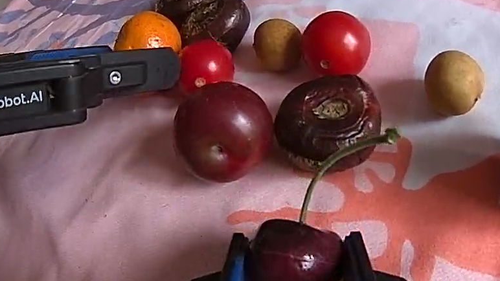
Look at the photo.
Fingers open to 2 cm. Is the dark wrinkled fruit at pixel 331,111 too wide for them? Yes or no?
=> Yes
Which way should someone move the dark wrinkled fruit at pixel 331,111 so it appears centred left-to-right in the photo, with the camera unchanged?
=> Left
